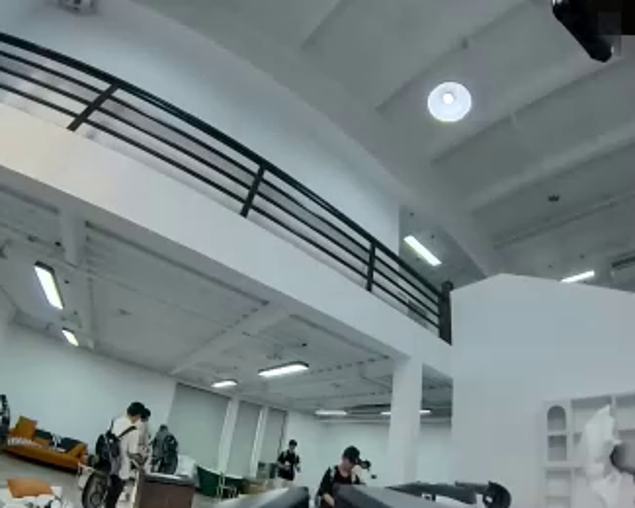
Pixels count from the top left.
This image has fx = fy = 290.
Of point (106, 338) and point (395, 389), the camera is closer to point (395, 389).
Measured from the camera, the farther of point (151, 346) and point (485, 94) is point (151, 346).
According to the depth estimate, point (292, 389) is 537 cm from the camera.
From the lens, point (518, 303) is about 306 cm away.
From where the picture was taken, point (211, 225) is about 199 cm away.
